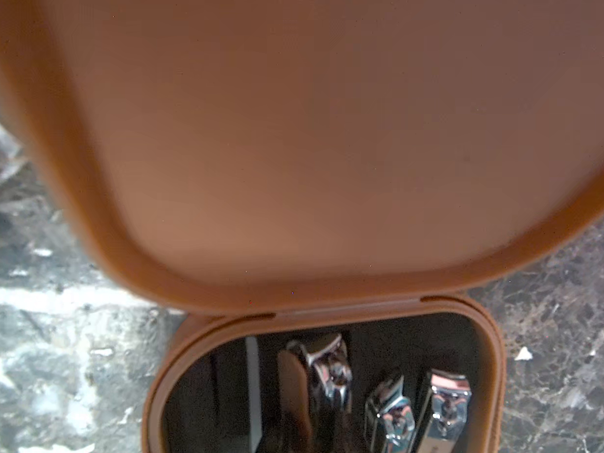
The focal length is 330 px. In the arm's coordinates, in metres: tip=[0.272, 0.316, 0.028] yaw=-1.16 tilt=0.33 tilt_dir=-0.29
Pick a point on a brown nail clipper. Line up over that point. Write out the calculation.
Brown nail clipper: pixel (328, 370)
Where the gripper would land: (311, 431)
Gap right in the picture ≈ 0.004 m
Gap up in the picture ≈ 0.020 m
Picture right, in the arm's axes = (cos(yaw), sin(yaw)) = (cos(-1.16), sin(-1.16)) = (0.399, -0.917)
Picture up, in the arm's axes = (-sin(yaw), cos(yaw)) = (0.917, 0.399)
Move = gap right · picture right + gap up · picture up = 0.004 · (0.399, -0.917) + 0.020 · (0.917, 0.399) = (0.020, 0.004) m
New position = tip + move = (0.272, 0.316) + (0.020, 0.004) = (0.292, 0.320) m
Distance to move = √(0.020² + 0.004²) = 0.02040 m
Lined up before the move (within 0.02 m)? 0.02040 ≥ 0.02, so no
